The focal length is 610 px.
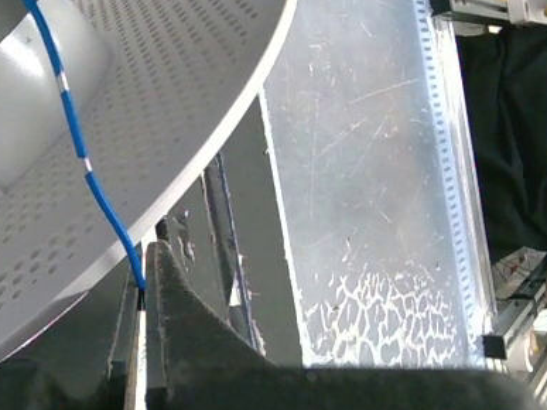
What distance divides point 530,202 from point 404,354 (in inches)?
19.59

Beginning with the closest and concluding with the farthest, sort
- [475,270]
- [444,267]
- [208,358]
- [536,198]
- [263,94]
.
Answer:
[208,358] < [263,94] < [444,267] < [475,270] < [536,198]

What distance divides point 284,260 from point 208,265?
85mm

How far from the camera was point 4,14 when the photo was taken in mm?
136

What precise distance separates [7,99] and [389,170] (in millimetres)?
535

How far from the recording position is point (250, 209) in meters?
0.446

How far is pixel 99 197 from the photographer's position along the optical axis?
11.6cm

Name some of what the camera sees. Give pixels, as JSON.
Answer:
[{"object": "thin blue cable", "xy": [67, 103]}]

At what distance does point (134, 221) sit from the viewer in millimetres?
108

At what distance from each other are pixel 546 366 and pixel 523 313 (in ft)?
0.426

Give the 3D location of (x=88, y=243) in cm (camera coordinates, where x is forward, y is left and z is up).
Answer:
(11.1, 3.5, -0.7)

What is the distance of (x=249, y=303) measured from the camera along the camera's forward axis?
435mm

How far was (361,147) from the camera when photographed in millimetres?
598

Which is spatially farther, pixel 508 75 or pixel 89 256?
pixel 508 75

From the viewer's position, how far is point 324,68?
553mm

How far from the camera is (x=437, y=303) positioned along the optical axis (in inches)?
28.10

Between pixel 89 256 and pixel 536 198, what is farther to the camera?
pixel 536 198

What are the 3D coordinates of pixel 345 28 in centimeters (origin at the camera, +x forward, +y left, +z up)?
(58.9, -6.5, 16.7)
